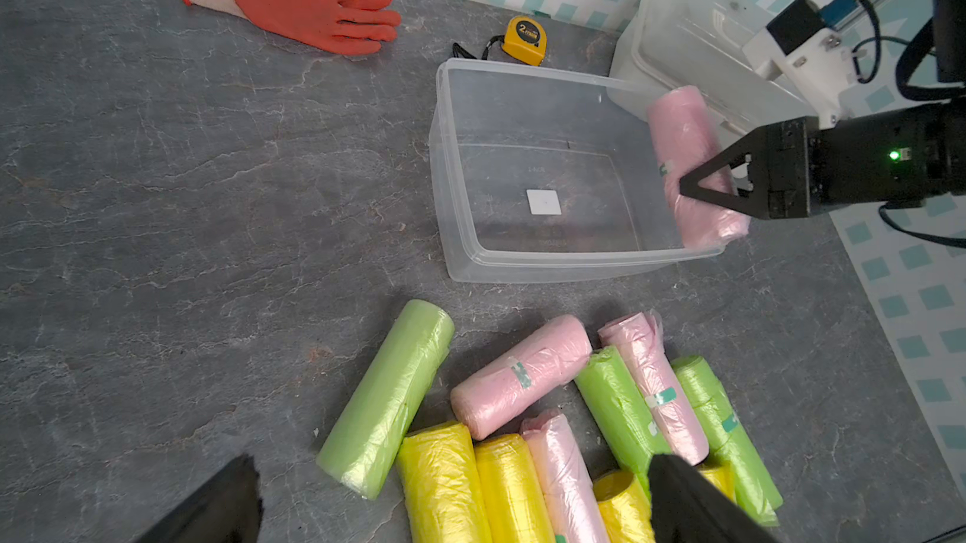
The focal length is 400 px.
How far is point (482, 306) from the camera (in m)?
0.402
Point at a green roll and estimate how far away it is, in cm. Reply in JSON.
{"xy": [358, 449], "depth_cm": 28.4}
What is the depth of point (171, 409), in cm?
29.5
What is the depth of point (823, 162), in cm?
28.4
